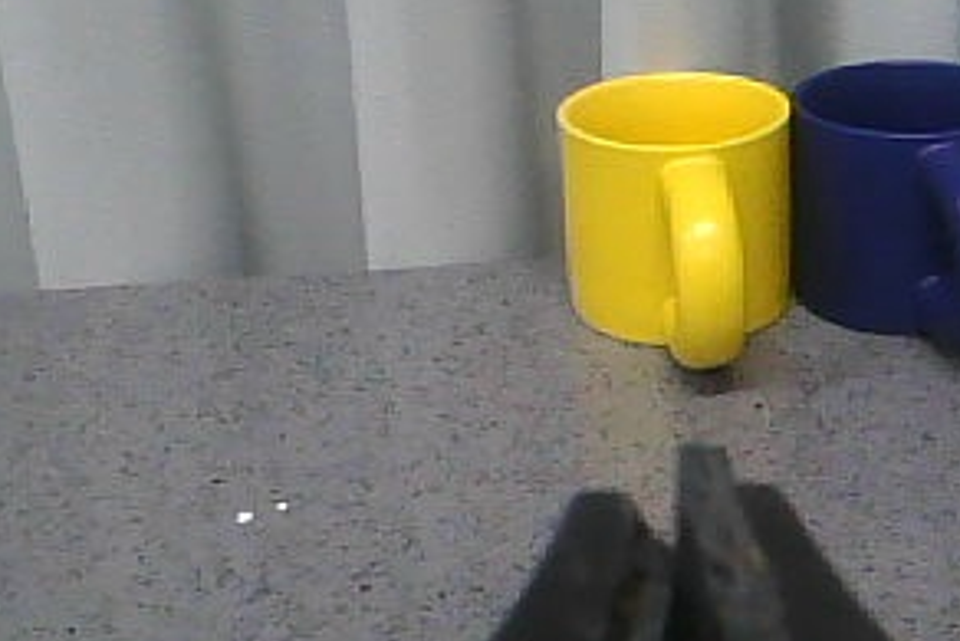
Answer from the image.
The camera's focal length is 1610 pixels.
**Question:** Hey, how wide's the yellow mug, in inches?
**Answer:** 3.3

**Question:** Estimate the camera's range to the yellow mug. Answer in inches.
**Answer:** 22.4

